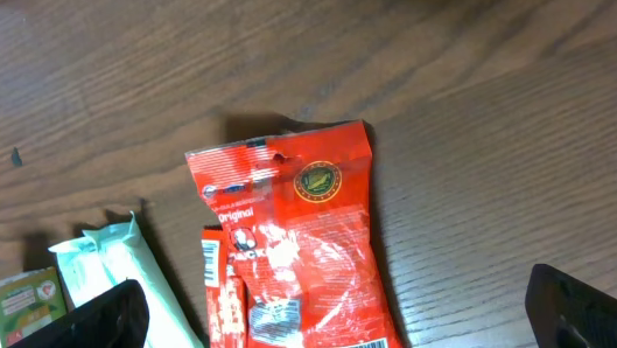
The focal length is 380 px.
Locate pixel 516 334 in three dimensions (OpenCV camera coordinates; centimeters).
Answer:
(13.1, 10.1, 23.2)

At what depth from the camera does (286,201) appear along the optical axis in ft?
0.75

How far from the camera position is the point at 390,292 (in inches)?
9.91

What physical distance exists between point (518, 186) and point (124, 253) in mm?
270

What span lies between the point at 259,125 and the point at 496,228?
0.17 meters

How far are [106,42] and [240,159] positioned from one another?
0.15m

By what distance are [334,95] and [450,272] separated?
13.7 cm

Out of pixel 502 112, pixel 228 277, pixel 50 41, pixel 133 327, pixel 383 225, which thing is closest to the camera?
pixel 133 327

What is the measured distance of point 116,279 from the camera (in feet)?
0.93

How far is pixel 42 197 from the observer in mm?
326

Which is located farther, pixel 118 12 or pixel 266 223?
pixel 118 12

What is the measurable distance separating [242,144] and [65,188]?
17.7cm

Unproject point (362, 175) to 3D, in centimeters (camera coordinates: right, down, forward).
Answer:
(3.3, 0.1, 23.0)

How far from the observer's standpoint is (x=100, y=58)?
29.5 centimetres

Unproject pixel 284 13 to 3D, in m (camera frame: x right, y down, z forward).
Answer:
(-0.016, -0.107, 0.251)

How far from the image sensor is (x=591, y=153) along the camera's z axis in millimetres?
209

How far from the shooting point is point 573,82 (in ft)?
0.68

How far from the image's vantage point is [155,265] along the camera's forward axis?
0.954 ft

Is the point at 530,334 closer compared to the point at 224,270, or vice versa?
the point at 530,334

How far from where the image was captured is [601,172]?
0.21 metres

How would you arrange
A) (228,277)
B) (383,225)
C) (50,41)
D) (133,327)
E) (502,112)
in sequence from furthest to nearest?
(50,41), (228,277), (383,225), (502,112), (133,327)

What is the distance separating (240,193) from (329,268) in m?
0.07

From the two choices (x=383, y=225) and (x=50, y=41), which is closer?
(x=383, y=225)
